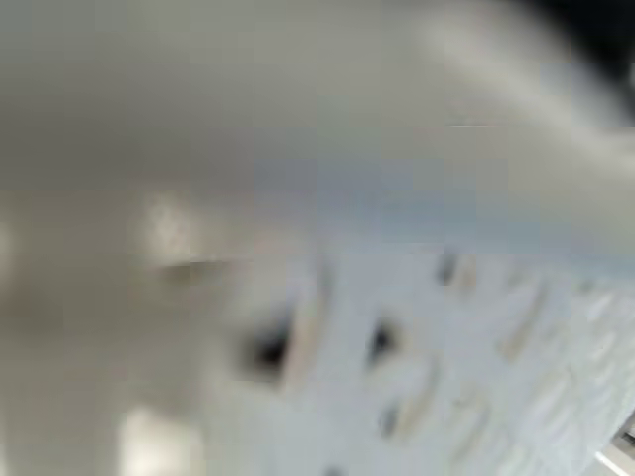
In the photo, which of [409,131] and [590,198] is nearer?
[409,131]

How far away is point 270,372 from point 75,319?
34 millimetres

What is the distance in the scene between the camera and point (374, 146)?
6.7cm

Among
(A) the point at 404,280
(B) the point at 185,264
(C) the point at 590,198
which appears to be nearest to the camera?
(B) the point at 185,264

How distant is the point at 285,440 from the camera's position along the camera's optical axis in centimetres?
7.0

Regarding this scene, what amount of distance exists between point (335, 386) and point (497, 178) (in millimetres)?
72

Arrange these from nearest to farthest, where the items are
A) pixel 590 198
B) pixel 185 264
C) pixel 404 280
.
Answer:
pixel 185 264 → pixel 404 280 → pixel 590 198

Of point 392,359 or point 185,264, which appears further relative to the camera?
point 392,359

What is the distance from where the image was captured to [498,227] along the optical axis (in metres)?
0.09

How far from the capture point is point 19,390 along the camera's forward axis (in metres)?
0.06

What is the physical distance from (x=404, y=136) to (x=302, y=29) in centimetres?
3.0

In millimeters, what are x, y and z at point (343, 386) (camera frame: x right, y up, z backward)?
(4, -30, -72)

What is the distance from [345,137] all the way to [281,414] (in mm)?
60

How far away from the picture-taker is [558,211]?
0.334ft

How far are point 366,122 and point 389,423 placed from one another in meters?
0.14

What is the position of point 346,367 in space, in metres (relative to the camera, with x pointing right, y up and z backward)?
(0.005, -0.025, -0.070)

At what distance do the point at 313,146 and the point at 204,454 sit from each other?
0.298 feet

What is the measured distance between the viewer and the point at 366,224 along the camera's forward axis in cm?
7.0

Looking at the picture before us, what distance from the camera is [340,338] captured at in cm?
6.7

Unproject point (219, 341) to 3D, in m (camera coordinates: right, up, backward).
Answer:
(-0.019, -0.015, -0.056)

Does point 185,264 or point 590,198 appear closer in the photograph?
point 185,264

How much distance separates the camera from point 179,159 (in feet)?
0.17

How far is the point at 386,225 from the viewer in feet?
0.24
